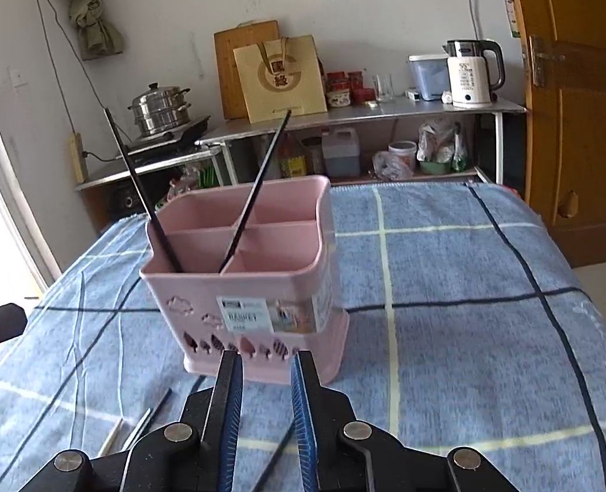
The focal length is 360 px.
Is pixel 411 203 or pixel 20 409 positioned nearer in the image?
pixel 20 409

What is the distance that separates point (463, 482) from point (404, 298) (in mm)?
298

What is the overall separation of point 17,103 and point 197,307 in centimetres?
145.6

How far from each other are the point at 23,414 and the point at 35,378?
0.058m

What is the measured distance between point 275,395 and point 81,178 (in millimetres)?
1519

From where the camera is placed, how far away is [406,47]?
53.95 inches

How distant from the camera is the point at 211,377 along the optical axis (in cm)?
30.0

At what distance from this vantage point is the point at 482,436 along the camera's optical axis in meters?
0.201

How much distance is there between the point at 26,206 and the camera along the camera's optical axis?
1131 mm

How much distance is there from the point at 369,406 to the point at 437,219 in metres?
0.312

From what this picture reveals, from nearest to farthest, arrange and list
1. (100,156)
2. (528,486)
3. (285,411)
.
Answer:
(528,486), (285,411), (100,156)

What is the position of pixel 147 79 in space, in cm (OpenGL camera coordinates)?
(-76.4, 86.8, -157.1)

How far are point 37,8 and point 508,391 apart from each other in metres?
1.958

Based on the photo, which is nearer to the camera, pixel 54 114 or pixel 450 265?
pixel 450 265

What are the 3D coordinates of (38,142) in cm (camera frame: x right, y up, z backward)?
(-108.0, 46.4, -115.8)

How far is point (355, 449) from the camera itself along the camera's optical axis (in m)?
0.071

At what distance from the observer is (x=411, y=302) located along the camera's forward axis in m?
0.341

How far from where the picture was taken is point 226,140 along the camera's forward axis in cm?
126.1

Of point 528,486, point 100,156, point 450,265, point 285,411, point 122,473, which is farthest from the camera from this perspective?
point 100,156

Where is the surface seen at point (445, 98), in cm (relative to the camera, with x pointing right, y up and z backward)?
(52.7, 53.9, -116.5)

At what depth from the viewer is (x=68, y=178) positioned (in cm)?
132.5

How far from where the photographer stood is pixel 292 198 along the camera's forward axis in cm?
30.1
